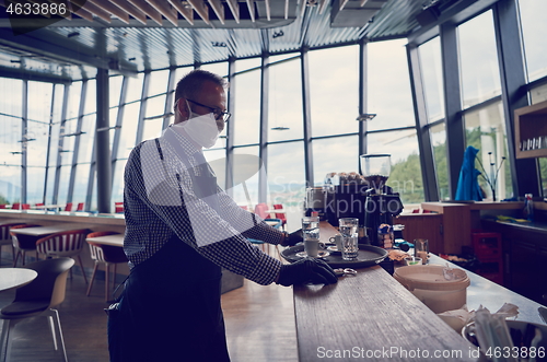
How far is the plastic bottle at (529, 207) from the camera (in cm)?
409.0
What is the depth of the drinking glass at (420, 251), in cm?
170.5
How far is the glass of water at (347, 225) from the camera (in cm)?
129.1
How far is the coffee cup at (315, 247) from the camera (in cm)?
131.8
